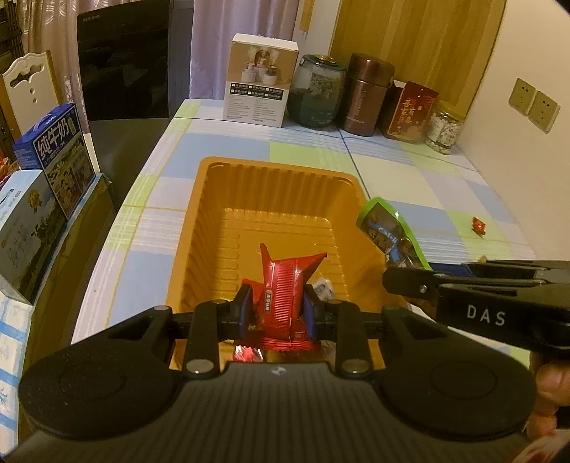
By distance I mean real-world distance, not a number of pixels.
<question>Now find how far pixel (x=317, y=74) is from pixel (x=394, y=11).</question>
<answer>29.7 cm.</answer>
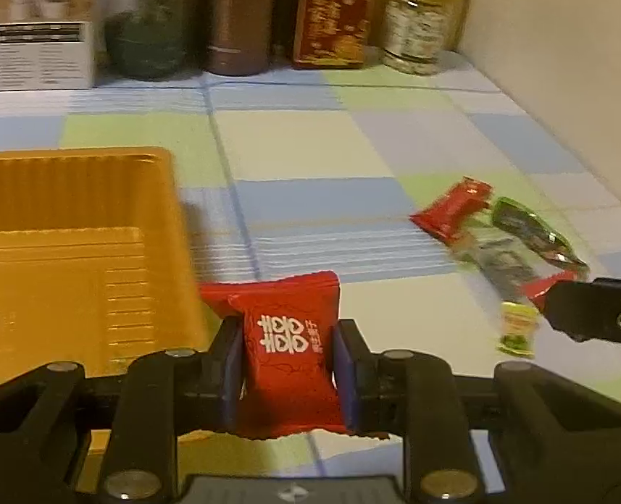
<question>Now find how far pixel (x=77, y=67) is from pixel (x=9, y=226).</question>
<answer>28.0 cm.</answer>
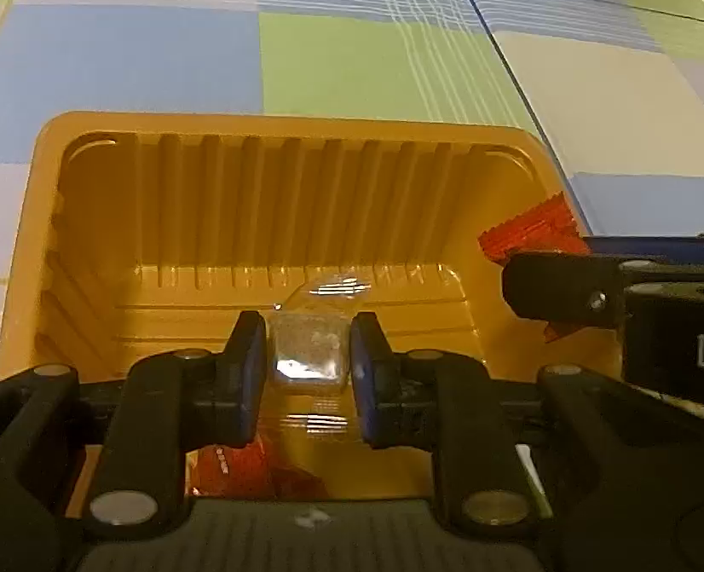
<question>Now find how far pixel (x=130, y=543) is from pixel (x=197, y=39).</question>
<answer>36.1 cm.</answer>
